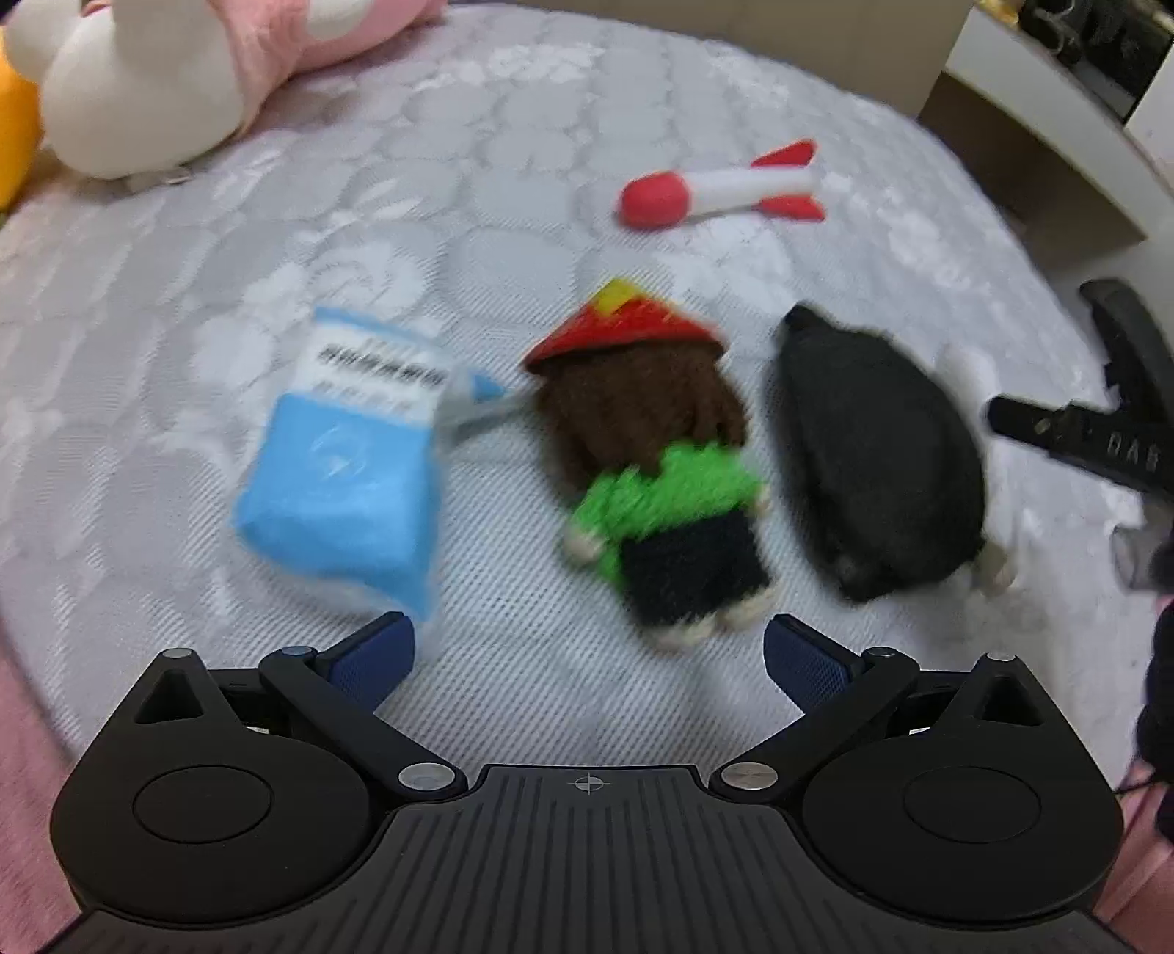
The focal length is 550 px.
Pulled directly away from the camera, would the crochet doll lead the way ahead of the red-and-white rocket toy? no
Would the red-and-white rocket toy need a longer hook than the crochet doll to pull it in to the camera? yes
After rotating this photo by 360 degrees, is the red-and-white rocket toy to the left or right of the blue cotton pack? right
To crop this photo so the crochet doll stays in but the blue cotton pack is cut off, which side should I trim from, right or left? left
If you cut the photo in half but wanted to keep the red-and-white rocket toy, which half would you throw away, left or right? left
